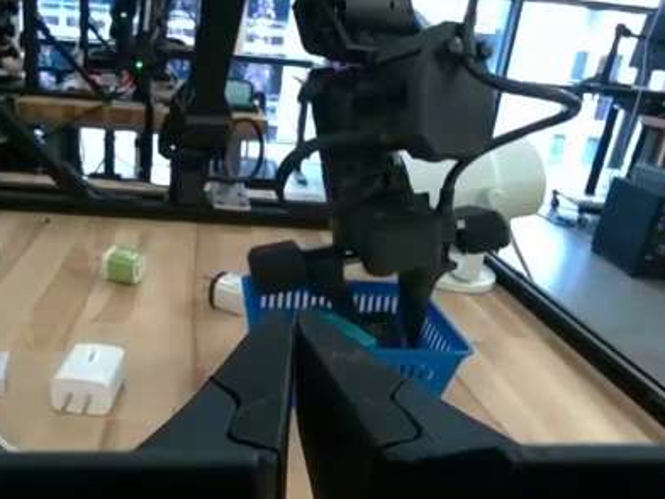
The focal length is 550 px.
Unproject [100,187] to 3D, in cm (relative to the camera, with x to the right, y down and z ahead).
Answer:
(-32.8, -8.8, 74.0)

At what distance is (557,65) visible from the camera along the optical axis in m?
4.22

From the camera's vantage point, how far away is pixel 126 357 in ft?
1.25

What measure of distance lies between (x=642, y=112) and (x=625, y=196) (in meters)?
0.64

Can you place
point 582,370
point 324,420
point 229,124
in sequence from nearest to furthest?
1. point 324,420
2. point 582,370
3. point 229,124

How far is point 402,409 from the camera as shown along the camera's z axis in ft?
0.22

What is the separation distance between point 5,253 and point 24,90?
138.4 centimetres

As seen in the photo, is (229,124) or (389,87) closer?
(389,87)

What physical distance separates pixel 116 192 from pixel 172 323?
0.34 m

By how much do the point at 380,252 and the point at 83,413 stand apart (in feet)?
0.73

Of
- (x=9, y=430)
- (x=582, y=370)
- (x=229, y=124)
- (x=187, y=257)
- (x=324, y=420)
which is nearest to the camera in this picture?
(x=324, y=420)

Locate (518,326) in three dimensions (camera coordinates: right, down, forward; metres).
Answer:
(0.181, 0.077, 0.581)

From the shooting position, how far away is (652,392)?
47.5 cm

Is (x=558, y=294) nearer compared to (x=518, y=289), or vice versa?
(x=518, y=289)

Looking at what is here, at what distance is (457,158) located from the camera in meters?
0.33

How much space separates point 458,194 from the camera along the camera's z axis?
0.60m

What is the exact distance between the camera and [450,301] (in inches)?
24.13

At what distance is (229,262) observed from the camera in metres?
0.62

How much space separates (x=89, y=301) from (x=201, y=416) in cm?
47.3

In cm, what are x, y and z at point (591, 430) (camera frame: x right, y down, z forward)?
(18.8, 13.3, 43.9)

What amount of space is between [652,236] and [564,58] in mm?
1709

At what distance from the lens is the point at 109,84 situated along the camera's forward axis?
6.157ft

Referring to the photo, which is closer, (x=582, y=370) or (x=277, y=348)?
(x=277, y=348)
